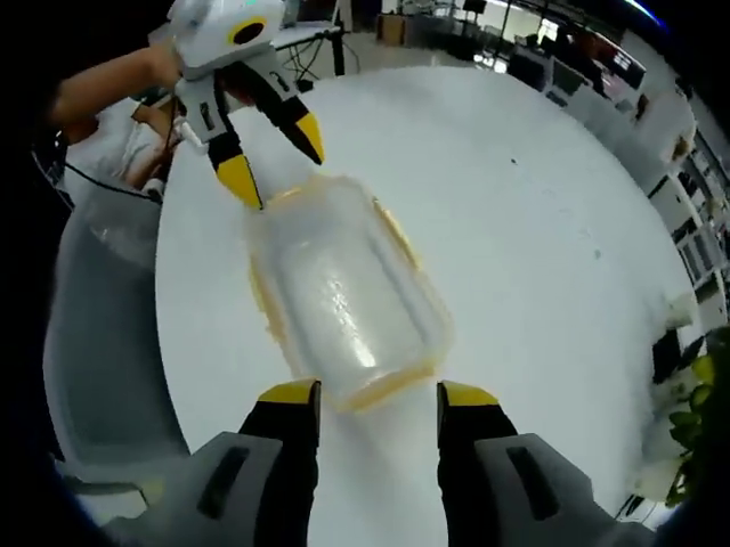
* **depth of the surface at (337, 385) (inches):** 8
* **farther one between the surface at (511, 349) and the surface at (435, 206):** surface at (435, 206)
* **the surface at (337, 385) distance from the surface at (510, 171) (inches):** 15
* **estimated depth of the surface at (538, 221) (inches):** 11
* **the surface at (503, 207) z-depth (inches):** 11
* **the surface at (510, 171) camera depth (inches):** 12
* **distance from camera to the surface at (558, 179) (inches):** 12
